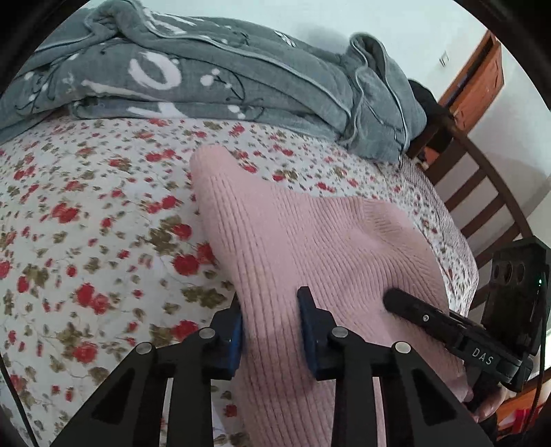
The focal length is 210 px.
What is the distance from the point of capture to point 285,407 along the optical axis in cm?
7.7

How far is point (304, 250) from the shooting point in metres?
0.161

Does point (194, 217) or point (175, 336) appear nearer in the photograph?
point (175, 336)

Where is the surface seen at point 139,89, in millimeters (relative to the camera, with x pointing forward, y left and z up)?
(221, 207, 235)

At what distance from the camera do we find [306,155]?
378mm

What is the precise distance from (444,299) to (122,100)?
0.489 meters

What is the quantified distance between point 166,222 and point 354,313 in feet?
0.596

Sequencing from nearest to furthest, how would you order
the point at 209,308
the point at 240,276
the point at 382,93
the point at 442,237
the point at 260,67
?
the point at 240,276
the point at 209,308
the point at 260,67
the point at 382,93
the point at 442,237

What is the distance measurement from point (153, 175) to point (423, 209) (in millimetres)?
669

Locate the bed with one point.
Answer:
[86, 240]

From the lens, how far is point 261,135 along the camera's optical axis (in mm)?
354

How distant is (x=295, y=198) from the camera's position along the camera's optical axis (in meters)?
0.194

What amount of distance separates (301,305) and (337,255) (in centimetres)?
7.9

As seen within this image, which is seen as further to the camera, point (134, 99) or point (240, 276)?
point (134, 99)

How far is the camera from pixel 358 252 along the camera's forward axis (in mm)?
172

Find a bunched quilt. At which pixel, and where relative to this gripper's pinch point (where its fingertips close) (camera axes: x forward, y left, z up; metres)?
(207,79), offset (0.137, 0.108, 0.302)

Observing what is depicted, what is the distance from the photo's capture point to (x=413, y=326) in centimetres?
13.3

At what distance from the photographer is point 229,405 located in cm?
11.2

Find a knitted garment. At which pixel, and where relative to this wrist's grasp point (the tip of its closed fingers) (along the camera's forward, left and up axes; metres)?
(310, 240), offset (0.040, -0.032, 0.033)

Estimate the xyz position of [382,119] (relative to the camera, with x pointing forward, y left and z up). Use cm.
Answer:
(43.1, -28.5, 31.0)
